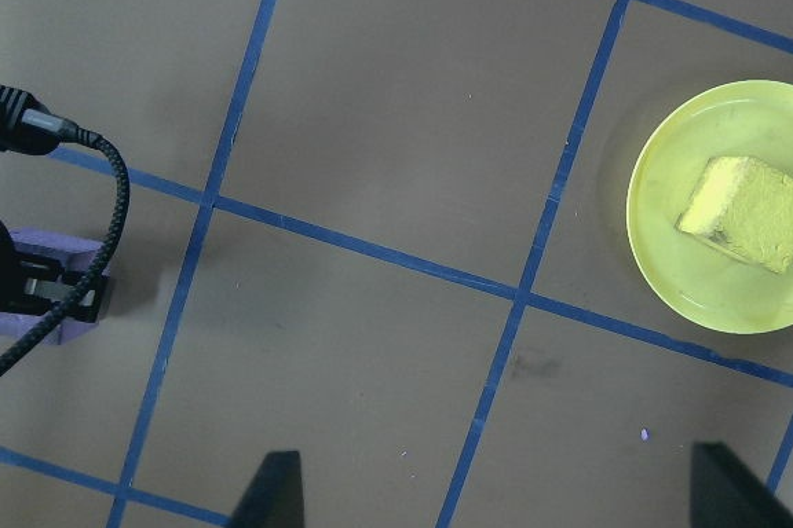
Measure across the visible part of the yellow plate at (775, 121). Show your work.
Actual size: about 18.6 cm
Edges: (751, 81), (751, 333)
Apparent size = 333 - 81 = 252 px
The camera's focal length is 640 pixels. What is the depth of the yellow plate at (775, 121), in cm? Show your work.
Distance from the camera = focal length * actual size / apparent size = 640 * 18.6 / 252 = 47.2 cm
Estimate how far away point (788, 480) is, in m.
0.505
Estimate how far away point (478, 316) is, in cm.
48.6
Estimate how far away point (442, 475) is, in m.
0.497
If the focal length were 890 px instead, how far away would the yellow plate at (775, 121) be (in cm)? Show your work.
Distance from the camera = focal length * actual size / apparent size = 890 * 18.6 / 252 = 65.7 cm
